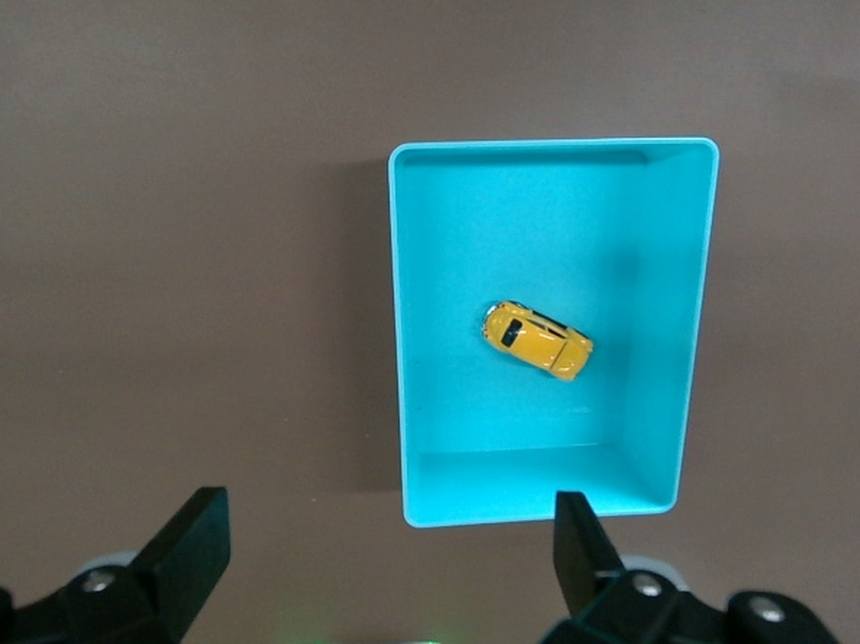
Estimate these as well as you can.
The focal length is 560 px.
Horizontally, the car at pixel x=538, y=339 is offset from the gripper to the right.
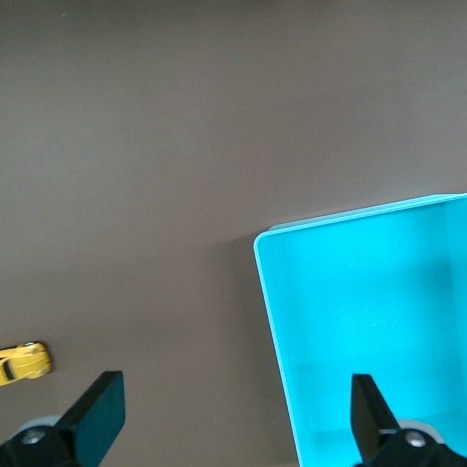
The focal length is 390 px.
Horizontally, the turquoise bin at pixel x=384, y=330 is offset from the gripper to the right.
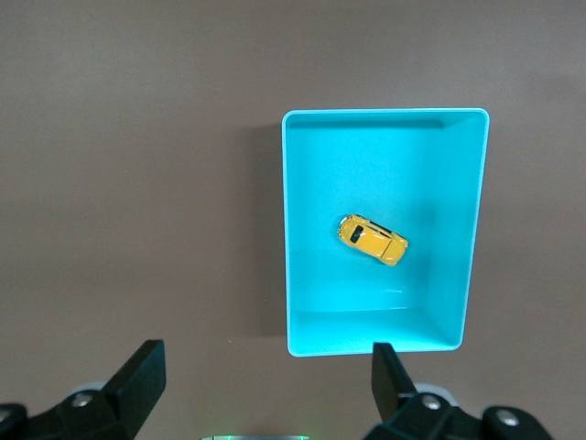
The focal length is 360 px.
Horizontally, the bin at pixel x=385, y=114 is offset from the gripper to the right.
